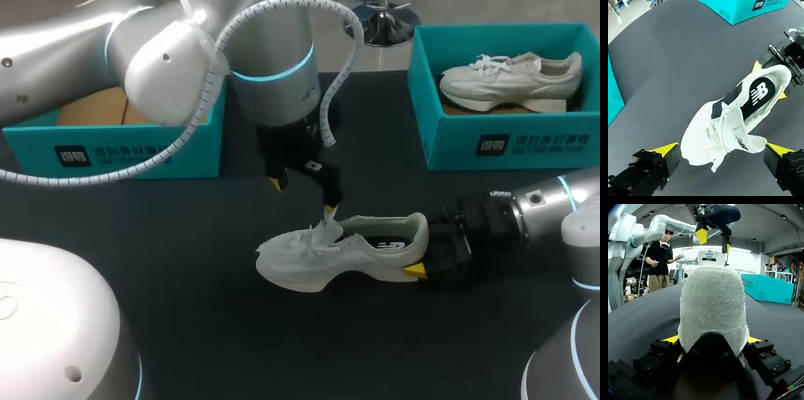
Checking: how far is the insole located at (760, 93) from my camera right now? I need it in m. The camera is 0.259 m from the insole located at (760, 93).
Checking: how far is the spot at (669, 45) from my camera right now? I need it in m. The camera is 0.331 m from the spot at (669, 45).
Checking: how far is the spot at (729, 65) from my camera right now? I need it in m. The camera is 0.314 m from the spot at (729, 65).
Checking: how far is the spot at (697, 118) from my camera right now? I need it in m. The camera is 0.256 m from the spot at (697, 118).
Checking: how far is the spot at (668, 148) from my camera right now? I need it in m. The camera is 0.091 m from the spot at (668, 148).
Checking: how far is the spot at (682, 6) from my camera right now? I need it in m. The camera is 0.364 m from the spot at (682, 6).
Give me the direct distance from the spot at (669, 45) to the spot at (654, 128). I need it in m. 0.243 m
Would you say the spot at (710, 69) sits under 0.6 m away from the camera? Yes.
